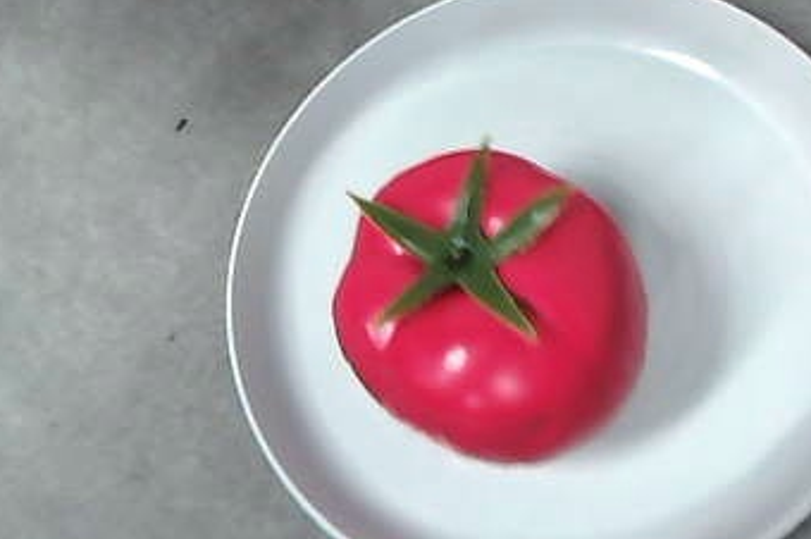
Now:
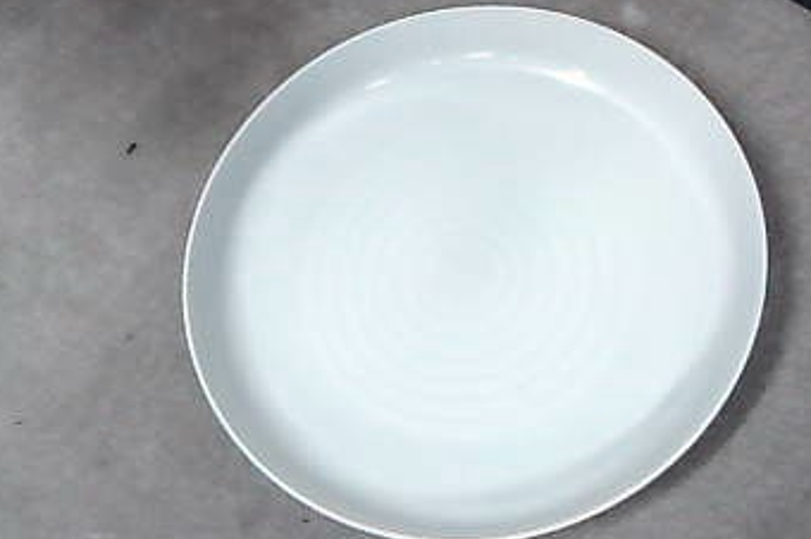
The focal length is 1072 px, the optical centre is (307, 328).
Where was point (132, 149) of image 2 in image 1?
[182, 125]
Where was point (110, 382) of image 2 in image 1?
[149, 388]
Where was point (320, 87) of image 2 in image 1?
[388, 64]
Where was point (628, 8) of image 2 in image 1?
out of view
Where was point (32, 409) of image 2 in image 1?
[66, 412]
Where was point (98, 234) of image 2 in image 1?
[142, 222]
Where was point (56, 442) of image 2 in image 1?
[90, 450]
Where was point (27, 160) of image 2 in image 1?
[70, 136]
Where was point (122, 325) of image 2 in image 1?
[164, 325]
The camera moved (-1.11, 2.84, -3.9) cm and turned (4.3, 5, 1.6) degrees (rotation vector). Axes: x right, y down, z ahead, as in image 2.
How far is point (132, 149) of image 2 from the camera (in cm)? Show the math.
Same point in image 1: (182, 125)
Lens distortion: small
Corrected for the turn = (182, 125) rotated by (-4.3, -5, -1.6) degrees = (83, 210)
Shift in y = 210 − 149 = 61 px
Pixels from centre = 210 − 328 = -118 px
Depth = (focal length × move down − pixels from centre × move ahead) ÷ shift = (1072 × 2.84 − (-118) × (-3.9)) ÷ 61 = (3044.48 − 460.2) ÷ 61 = 2584.28 ÷ 61 = 42.4 cm
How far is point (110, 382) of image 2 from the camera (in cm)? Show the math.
Same point in image 1: (149, 388)
Lens distortion: small
Corrected for the turn = (149, 388) rotated by (-4.3, -5, -1.6) degrees = (53, 477)
Shift in y = 477 − 382 = 95 px
Pixels from centre = 477 − 328 = 149 px
Depth = (focal length × move down − pixels from centre × move ahead) ÷ shift = (1072 × 2.84 − 149 × (-3.9)) ÷ 95 = (3044.48 − (-581.1)) ÷ 95 = 3625.58 ÷ 95 = 38.2 cm
